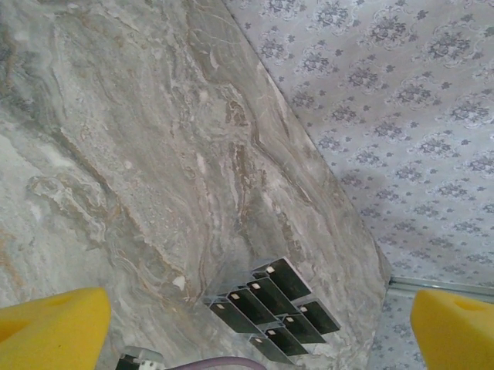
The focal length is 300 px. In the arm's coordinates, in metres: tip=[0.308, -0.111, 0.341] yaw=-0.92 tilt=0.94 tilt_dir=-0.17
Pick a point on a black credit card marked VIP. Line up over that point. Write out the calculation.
Black credit card marked VIP: pixel (312, 310)
Going straight down, the gripper lands at: (39, 247)
Error right in the picture ≈ 0.342 m
Error up in the picture ≈ -0.105 m
Picture right, in the arm's axes = (cos(yaw), sin(yaw)) = (cos(-0.92), sin(-0.92)) = (0.606, -0.796)
Picture up, in the arm's axes = (-sin(yaw), cos(yaw)) = (0.796, 0.606)
Move = error right × picture right + error up × picture up = 0.342 × (0.606, -0.796) + (-0.105) × (0.796, 0.606) = (0.124, -0.336) m
New position = tip + move = (0.308, -0.111) + (0.124, -0.336) = (0.432, -0.447) m
Length of the move = √(0.124² + (-0.336)²) = 0.358 m
Already lined up (within 0.02 m)? 0.358 ≥ 0.02, so no
